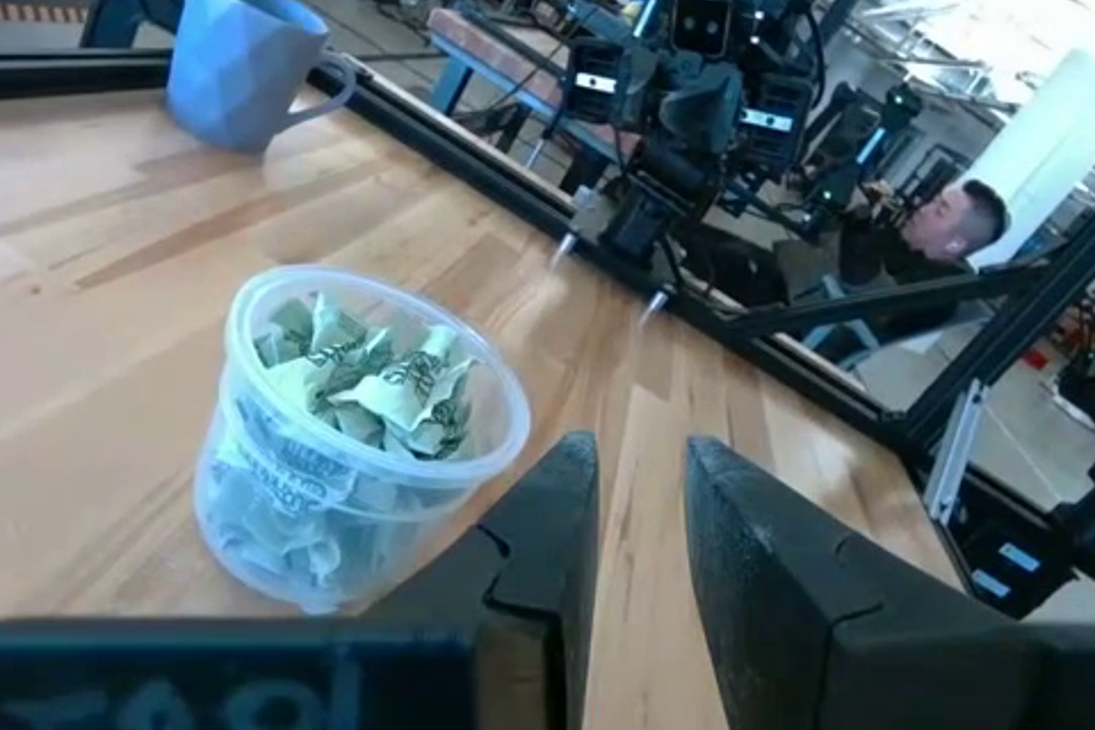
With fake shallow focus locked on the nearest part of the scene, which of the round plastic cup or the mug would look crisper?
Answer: The round plastic cup.
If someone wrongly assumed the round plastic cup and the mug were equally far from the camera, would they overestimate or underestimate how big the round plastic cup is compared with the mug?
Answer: Overestimate.
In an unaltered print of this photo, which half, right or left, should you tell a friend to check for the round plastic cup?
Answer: Left.
